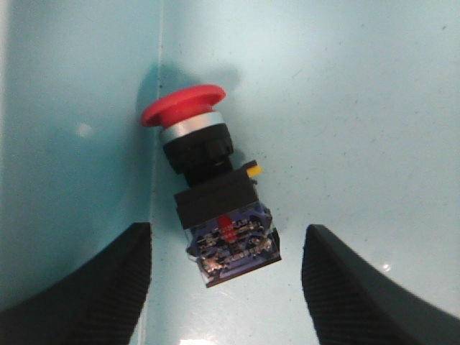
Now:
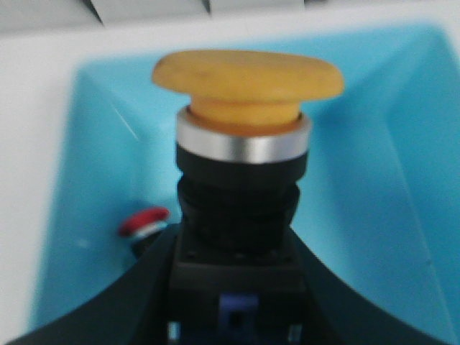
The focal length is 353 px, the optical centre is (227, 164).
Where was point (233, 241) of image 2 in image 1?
moved
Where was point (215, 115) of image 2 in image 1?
moved
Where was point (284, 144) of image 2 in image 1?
moved
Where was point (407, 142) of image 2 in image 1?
out of view
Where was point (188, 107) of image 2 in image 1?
moved
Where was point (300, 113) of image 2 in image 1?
moved
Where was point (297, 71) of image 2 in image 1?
moved
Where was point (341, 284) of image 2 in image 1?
on the gripper
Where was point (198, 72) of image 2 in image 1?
moved
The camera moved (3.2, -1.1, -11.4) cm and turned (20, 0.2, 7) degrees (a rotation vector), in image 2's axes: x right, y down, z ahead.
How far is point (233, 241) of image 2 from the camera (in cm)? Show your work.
Match in image 1: it moved, so can't triangulate
Depth ≈ 8.8 cm
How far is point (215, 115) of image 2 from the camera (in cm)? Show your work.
Match in image 1: it moved, so can't triangulate
Depth ≈ 8.2 cm
